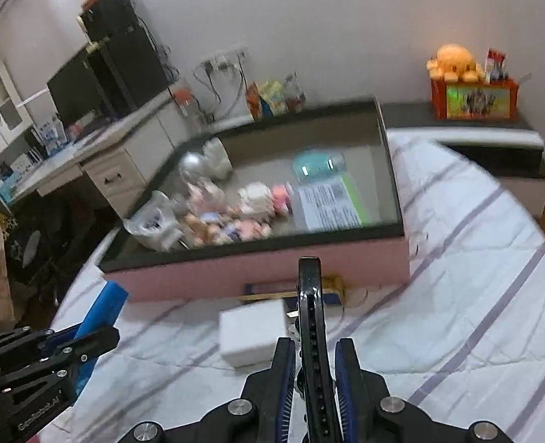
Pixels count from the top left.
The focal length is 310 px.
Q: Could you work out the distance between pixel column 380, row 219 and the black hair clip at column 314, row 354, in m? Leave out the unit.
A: 0.18
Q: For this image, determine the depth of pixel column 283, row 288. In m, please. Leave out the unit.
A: 0.22
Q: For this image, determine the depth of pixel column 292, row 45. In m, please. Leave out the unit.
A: 1.17
